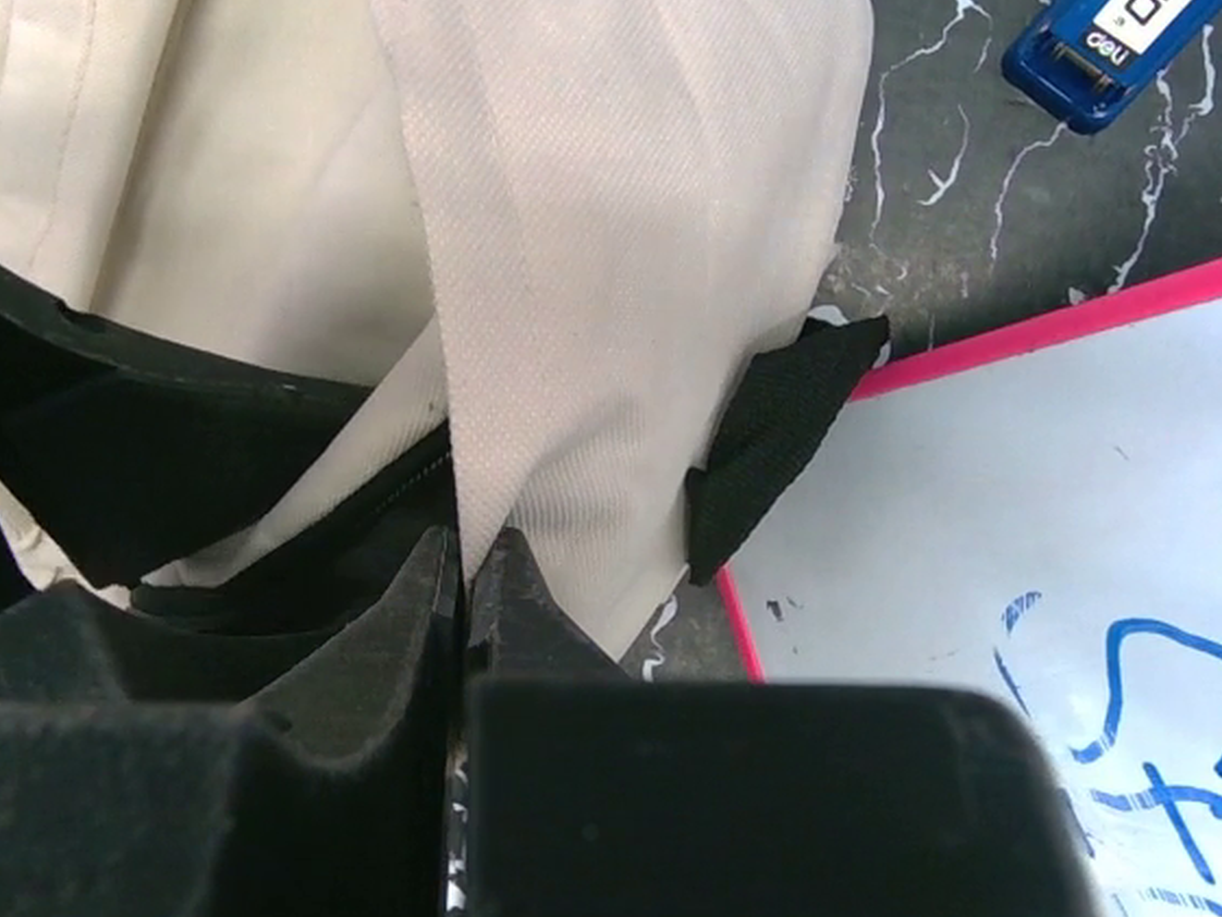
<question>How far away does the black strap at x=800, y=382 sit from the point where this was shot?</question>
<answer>0.18 m</answer>
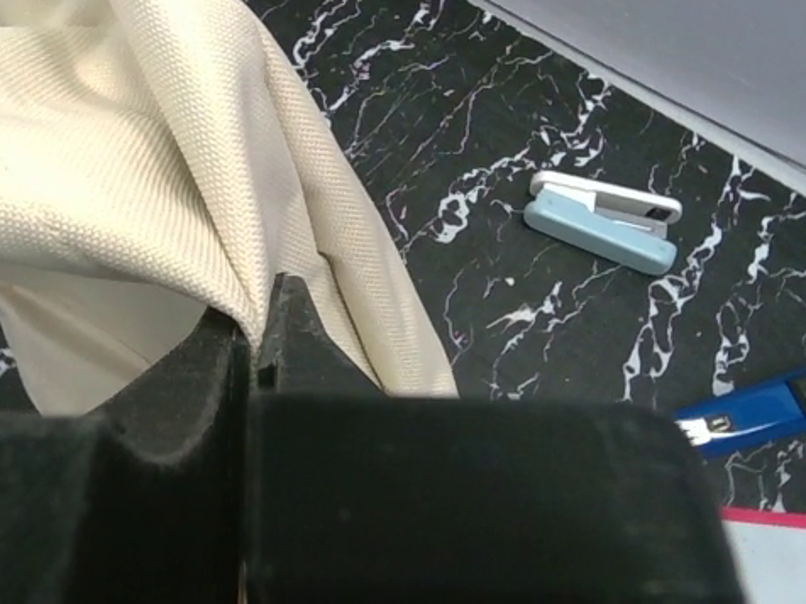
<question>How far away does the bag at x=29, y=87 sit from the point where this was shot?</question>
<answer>0.14 m</answer>
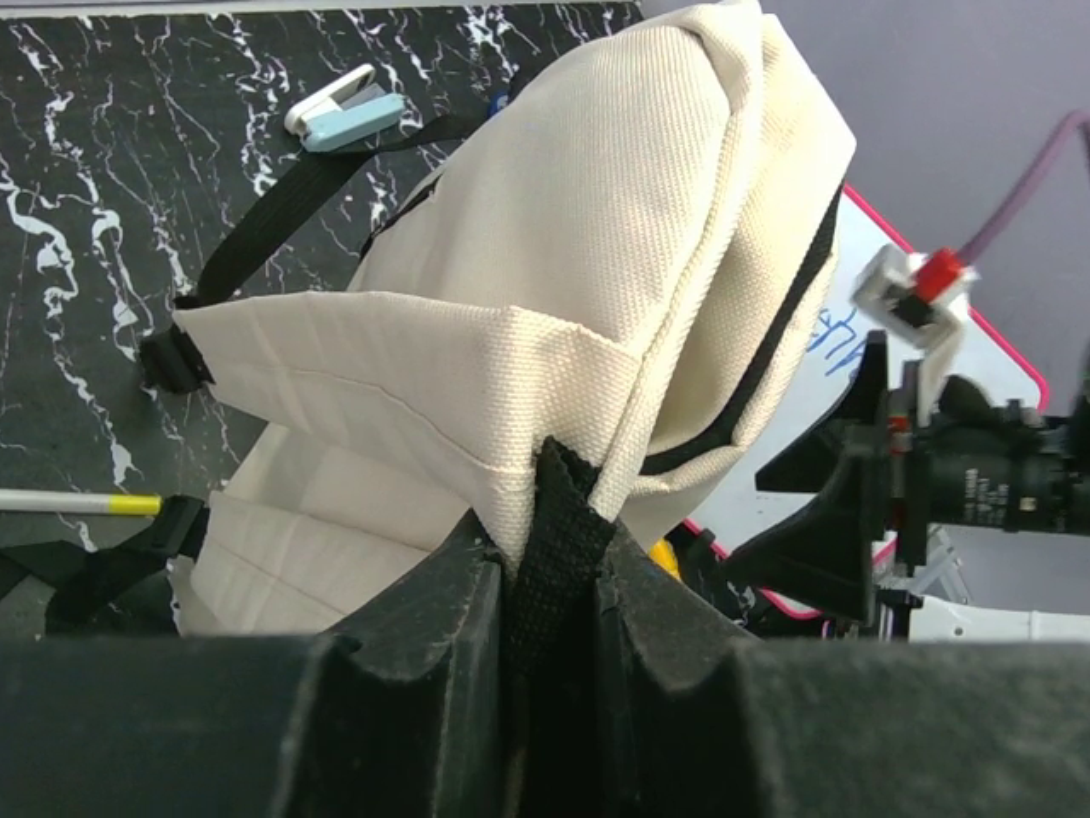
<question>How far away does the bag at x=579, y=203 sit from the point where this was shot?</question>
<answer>0.14 m</answer>
